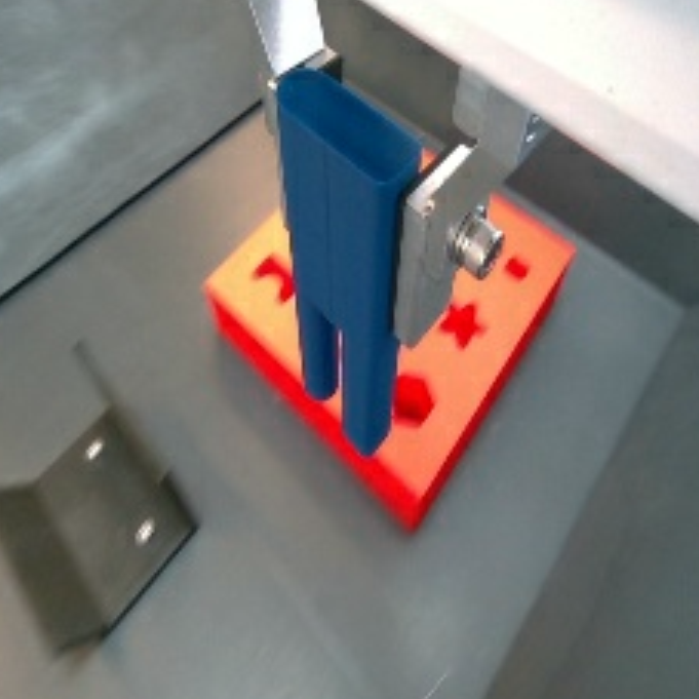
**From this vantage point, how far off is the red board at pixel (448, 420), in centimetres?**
about 35.1 centimetres

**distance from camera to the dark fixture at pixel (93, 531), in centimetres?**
about 35.9 centimetres

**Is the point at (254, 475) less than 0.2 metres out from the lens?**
no

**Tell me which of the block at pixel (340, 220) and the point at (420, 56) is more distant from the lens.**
the point at (420, 56)

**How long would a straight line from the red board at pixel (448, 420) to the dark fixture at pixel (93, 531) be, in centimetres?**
about 27.4 centimetres

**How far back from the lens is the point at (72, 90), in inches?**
about 19.7 inches

